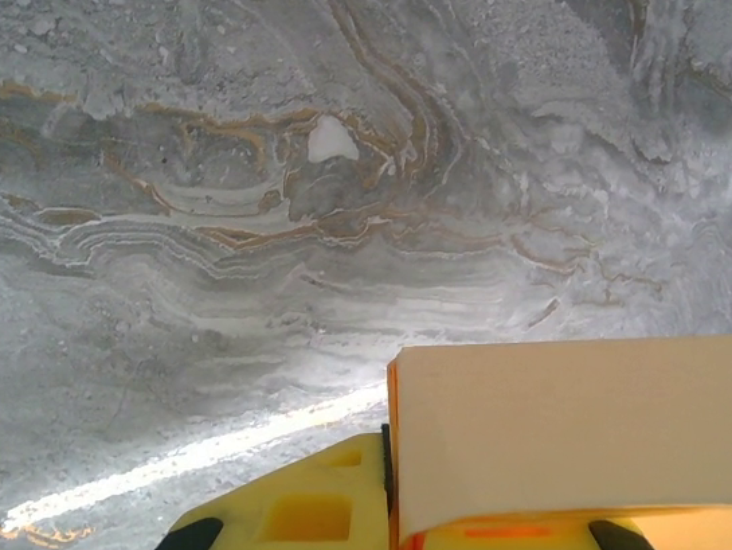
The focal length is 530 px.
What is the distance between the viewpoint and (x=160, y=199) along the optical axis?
0.593 feet

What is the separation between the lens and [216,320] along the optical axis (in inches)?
7.73

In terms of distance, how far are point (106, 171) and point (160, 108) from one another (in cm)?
2.7

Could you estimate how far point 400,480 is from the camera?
0.066 m

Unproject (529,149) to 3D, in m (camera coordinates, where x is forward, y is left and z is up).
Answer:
(0.256, -0.081, 0.062)

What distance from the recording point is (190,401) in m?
0.196

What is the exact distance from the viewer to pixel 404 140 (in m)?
0.222

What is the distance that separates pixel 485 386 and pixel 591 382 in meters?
0.015

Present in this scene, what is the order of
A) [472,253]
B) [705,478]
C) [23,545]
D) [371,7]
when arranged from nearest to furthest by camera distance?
[705,478], [23,545], [371,7], [472,253]

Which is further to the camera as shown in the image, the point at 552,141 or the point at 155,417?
the point at 552,141

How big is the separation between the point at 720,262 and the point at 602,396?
36.0cm

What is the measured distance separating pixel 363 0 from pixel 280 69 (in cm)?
4.5

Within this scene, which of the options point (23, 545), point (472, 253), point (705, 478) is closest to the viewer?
point (705, 478)

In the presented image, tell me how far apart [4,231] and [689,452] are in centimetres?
18.1

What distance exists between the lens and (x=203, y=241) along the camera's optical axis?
190mm

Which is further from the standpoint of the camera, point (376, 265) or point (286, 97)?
point (376, 265)

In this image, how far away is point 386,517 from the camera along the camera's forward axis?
0.208ft

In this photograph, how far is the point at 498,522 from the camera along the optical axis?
0.200 feet

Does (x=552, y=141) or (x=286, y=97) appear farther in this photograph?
(x=552, y=141)

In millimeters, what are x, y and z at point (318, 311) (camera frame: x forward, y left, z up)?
(215, 19, -15)

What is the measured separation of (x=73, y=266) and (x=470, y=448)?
151mm

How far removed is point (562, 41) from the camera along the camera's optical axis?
0.255m

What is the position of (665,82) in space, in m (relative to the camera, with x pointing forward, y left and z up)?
(0.298, -0.177, 0.114)
